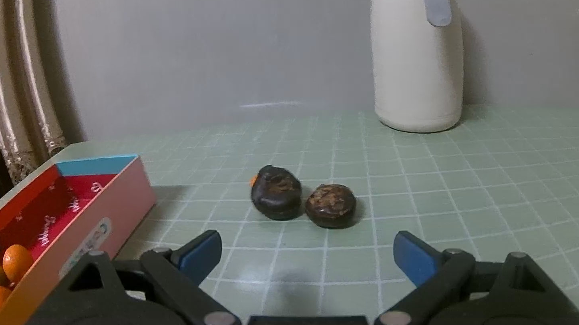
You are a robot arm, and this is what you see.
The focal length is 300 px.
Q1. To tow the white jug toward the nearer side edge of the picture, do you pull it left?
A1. no

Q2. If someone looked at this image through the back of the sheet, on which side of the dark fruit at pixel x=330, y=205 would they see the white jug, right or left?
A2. left

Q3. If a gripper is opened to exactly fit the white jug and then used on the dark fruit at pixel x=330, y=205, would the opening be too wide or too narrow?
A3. too wide

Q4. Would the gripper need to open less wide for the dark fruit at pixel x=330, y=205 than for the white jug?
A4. yes

